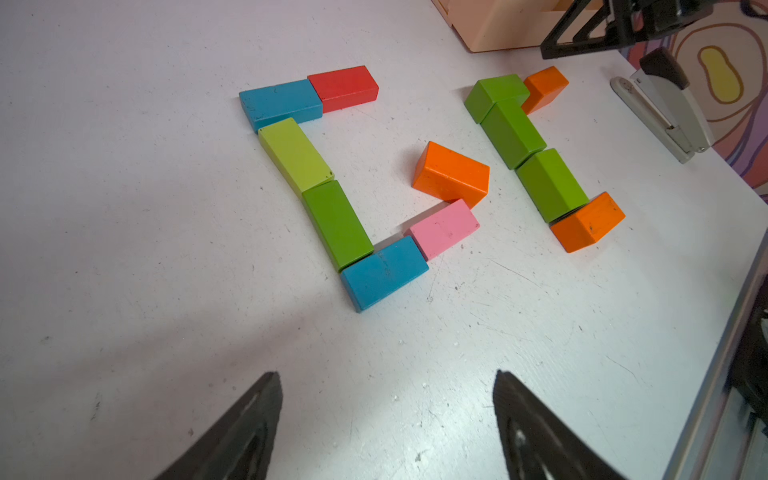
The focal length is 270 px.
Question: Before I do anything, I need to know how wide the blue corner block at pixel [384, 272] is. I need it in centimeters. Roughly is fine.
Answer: Somewhere near 3 centimeters.

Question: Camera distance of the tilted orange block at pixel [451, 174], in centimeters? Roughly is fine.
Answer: Depth: 22 centimeters.

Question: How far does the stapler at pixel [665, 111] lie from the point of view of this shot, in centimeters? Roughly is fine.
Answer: The camera is 38 centimeters from the stapler at pixel [665, 111].

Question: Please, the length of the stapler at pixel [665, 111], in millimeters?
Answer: That's around 135 millimeters.

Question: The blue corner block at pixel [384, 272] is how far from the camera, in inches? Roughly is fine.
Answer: Roughly 7 inches from the viewpoint.

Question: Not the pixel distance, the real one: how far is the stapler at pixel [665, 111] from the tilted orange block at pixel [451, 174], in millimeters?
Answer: Approximately 397 millimeters.

